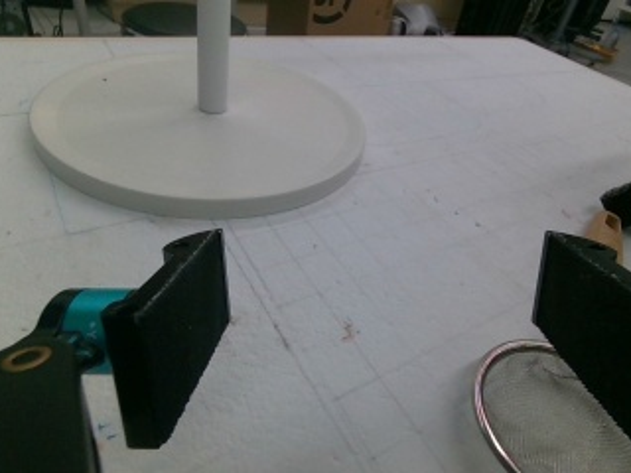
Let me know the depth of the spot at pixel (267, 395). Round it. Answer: 0.16 m.
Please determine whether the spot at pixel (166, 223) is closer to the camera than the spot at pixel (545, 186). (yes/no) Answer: Yes.
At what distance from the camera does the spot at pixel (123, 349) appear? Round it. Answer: 0.07 m.
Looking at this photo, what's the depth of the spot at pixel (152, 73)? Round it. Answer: 0.33 m.
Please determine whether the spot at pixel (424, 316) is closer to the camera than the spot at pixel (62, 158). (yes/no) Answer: Yes.
